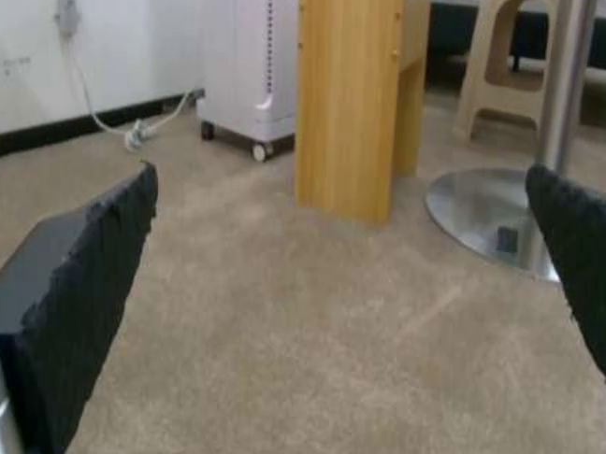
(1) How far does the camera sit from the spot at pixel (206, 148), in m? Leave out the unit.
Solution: 1.421
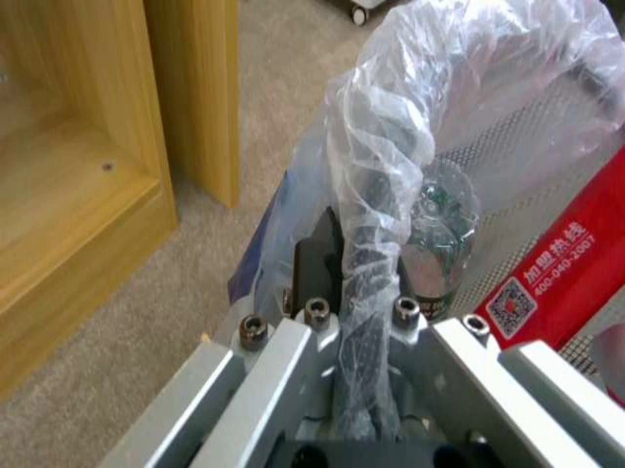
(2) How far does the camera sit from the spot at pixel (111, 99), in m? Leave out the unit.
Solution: 0.427
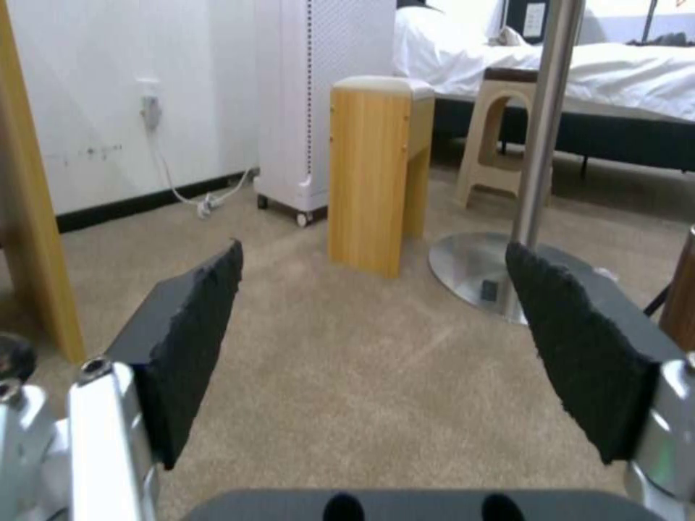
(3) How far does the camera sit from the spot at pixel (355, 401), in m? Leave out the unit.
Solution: 0.663
